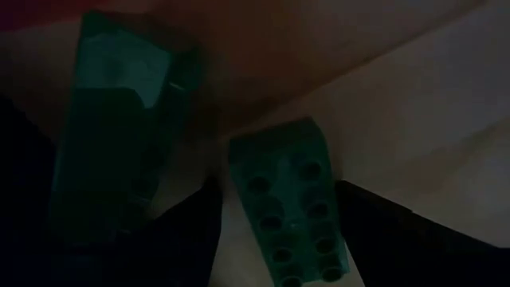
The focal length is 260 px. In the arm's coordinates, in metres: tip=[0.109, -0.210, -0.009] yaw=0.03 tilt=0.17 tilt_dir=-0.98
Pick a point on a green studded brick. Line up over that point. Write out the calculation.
Green studded brick: at (291, 200)
Going straight down, the gripper lands at: (280, 190)
Gap right in the picture ≈ 0.000 m
Gap up in the picture ≈ 0.010 m, ignoring height (the point only appears below the landing spot because of the viewpoint)
Picture right, in the arm's axes = (cos(yaw), sin(yaw)) = (cos(0.03), sin(0.03)) = (1.000, 0.030)
Picture up, in the arm's axes = (-sin(yaw), cos(yaw)) = (-0.030, 1.000)
Move = gap right × picture right + gap up × picture up = 0.000 × (1.000, 0.030) + 0.010 × (-0.030, 1.000) = (0.000, 0.010) m
New position = tip + move = (0.109, -0.210) + (0.000, 0.010) = (0.109, -0.200) m
Length of the move = √(0.000² + 0.010²) = 0.010 m
Lined up before the move (within 0.02 m)? 0.010 < 0.02, so yes
